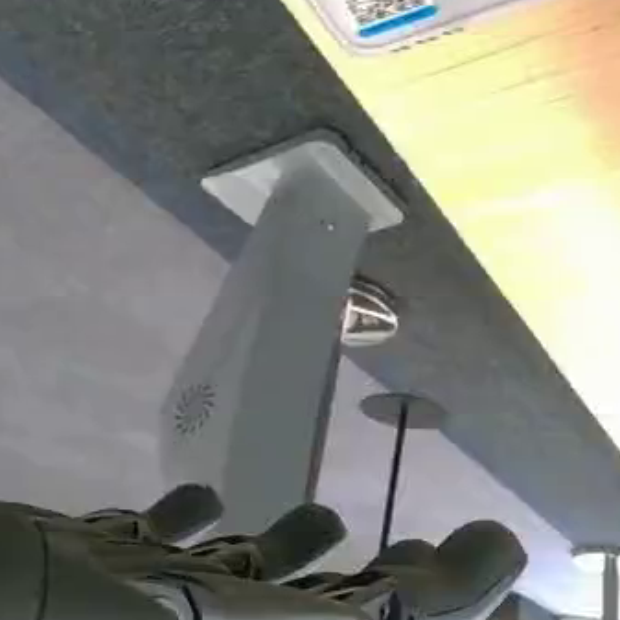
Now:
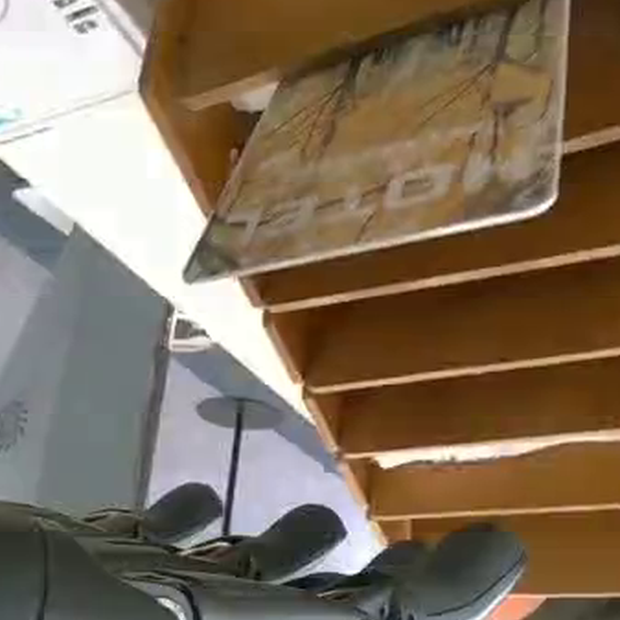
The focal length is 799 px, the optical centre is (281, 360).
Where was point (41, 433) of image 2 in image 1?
[227, 417]
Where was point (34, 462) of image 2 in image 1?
[219, 448]
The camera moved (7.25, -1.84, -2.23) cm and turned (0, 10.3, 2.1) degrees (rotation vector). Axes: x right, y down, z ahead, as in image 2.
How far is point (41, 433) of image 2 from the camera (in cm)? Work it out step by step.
Match in image 1: (227, 417)
Lens distortion: small
Corrected for the turn = (227, 417) rotated by (0, -10.3, -2.1) degrees = (82, 423)
Shift in x = 82 - 41 = 41 px
Pixels from centre = 82 - 281 = -199 px
Depth = (focal length * move right - pixels from centre * move ahead) / shift = (799 * 7.25 - (-199) * (-2.23)) / 41 = (5792.75 - 443.77) / 41 = 5348.98 / 41 = 130.5 cm
